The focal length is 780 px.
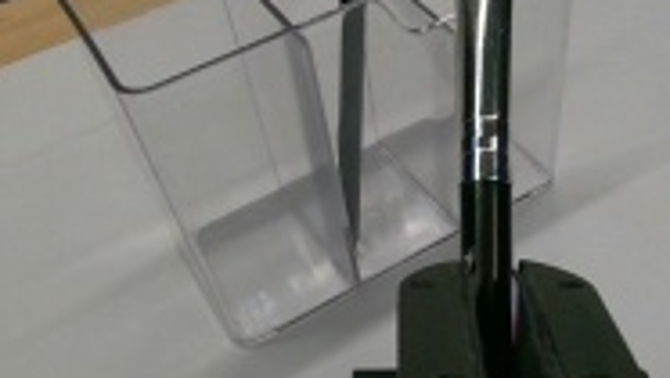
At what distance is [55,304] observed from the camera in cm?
27.2

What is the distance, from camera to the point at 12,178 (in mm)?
322

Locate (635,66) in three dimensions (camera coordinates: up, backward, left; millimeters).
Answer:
(50, -314, -122)

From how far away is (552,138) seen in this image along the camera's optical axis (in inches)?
10.26

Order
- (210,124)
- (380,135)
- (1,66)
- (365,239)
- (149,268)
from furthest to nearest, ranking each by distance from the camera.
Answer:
1. (1,66)
2. (149,268)
3. (365,239)
4. (380,135)
5. (210,124)

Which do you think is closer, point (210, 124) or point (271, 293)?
point (210, 124)

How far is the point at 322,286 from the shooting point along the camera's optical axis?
0.245 m

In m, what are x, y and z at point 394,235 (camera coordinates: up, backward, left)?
(-0.015, -0.248, -0.019)

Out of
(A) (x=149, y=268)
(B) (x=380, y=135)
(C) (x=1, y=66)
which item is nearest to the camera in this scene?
(B) (x=380, y=135)

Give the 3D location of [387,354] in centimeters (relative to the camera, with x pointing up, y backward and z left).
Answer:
(-5.1, -23.6, -1.6)

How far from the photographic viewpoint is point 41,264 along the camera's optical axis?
287 mm

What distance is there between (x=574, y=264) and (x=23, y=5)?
0.344m

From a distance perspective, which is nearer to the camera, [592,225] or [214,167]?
[214,167]

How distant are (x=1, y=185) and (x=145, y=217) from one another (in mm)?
67

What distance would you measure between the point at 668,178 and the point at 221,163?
16.1 cm

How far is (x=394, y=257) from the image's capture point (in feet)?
0.838

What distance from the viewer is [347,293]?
255 millimetres

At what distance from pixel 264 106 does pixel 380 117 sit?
0.035 m

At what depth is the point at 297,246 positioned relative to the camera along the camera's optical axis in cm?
22.9

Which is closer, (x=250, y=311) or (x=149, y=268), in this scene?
(x=250, y=311)

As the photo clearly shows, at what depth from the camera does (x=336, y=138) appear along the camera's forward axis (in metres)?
0.211

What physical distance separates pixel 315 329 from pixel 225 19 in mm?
97
